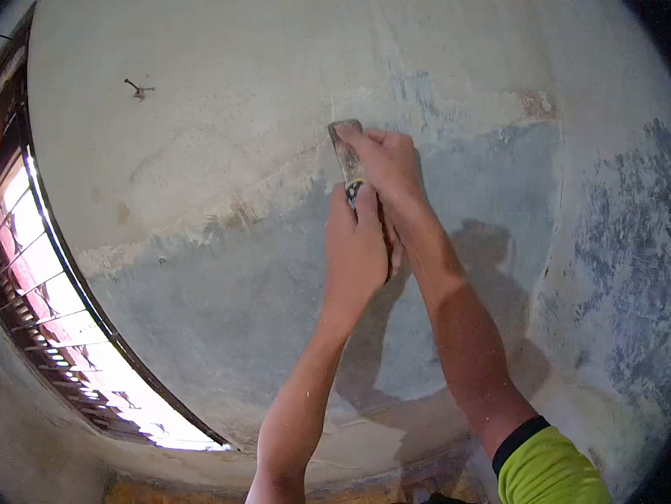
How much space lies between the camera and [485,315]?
240 millimetres

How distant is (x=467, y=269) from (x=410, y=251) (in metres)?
0.252

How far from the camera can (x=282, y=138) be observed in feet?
0.947

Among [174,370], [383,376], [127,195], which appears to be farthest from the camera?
[383,376]

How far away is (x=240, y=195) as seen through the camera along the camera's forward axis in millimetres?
310

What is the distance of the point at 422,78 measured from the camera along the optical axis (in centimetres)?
27.4

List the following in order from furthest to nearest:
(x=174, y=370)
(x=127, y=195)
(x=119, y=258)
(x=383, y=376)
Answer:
(x=383, y=376) → (x=174, y=370) → (x=119, y=258) → (x=127, y=195)

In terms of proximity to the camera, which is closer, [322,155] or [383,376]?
[322,155]

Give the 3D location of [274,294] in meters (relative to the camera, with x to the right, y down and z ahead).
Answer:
(-0.095, 0.066, 0.392)

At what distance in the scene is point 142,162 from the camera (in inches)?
10.08

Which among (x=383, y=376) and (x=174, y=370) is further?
(x=383, y=376)

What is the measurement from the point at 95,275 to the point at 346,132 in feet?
1.574

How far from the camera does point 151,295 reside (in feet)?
1.149

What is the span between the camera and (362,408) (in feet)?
1.974

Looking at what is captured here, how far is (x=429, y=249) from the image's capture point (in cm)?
25.2

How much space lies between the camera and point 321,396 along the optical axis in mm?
238

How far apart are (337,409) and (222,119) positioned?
26.55 inches

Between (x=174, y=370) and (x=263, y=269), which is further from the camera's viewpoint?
(x=174, y=370)

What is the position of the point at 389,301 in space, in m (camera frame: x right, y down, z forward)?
(0.093, 0.084, 0.433)

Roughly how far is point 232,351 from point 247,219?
0.265m

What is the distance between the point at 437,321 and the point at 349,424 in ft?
1.908

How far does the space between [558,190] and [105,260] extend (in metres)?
0.894

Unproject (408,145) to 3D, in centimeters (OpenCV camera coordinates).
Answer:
(8.5, -12.0, 26.7)
